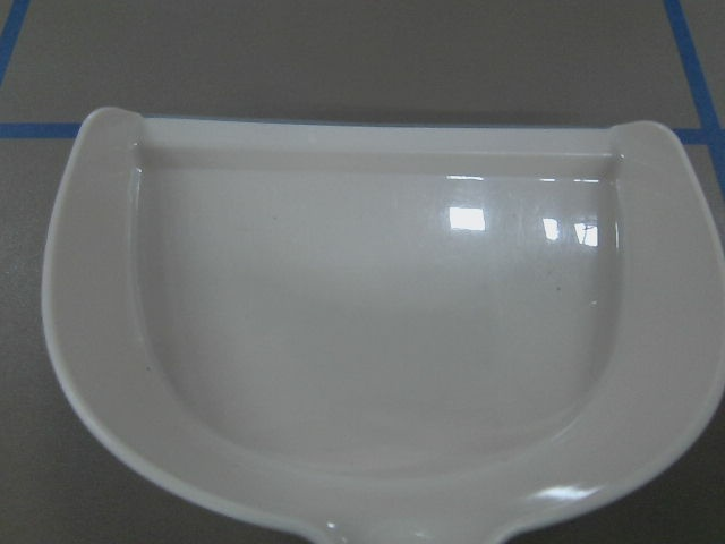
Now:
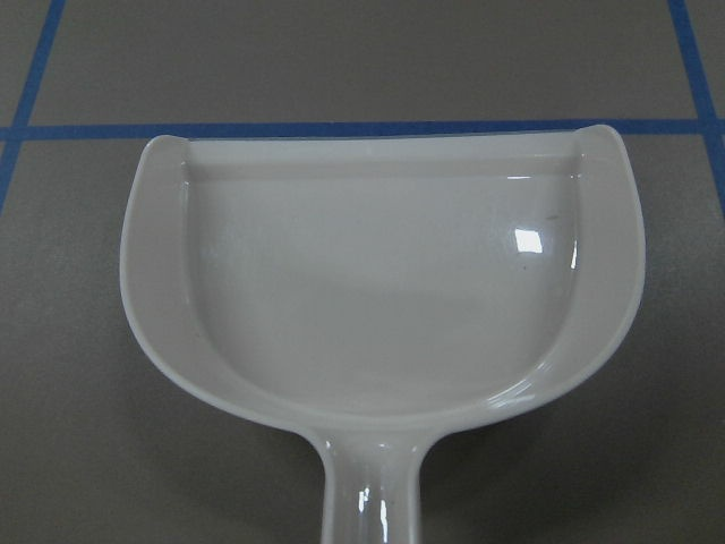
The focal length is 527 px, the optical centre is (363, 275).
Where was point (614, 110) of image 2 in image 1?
[617, 118]
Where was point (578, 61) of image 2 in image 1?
[578, 68]
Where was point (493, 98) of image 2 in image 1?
[492, 103]
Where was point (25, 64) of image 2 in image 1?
out of view
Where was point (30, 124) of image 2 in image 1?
out of view
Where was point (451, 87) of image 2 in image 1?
[449, 91]
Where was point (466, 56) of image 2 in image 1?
[463, 59]
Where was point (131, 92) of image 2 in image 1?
[105, 89]
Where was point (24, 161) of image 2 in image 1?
out of view
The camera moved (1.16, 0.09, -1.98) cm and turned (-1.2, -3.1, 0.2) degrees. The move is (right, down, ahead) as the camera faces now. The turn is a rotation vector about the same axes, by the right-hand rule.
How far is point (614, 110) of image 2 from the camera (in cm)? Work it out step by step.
In image 1: (617, 118)
Lens distortion: small
Corrected for the turn = (617, 118) rotated by (1.2, 3.1, -0.2) degrees = (654, 100)
Disparity in x = 654 - 614 = 40 px
Pixels from centre = 654 - 363 = 291 px
Depth = (focal length · move right - pixels from centre · move ahead) / disparity = (527 · 1.16 - 291 · (-1.98)) / 40 = (611.32 - (-576.18)) / 40 = 1187.5 / 40 = 29.7 cm
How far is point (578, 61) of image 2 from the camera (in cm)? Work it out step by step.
In image 1: (578, 68)
Lens distortion: small
Corrected for the turn = (578, 68) rotated by (1.2, 3.1, -0.2) degrees = (613, 49)
Disparity in x = 613 - 578 = 35 px
Pixels from centre = 613 - 363 = 250 px
Depth = (focal length · move right - pixels from centre · move ahead) / disparity = (527 · 1.16 - 250 · (-1.98)) / 35 = (611.32 - (-495)) / 35 = 1106.32 / 35 = 31.6 cm
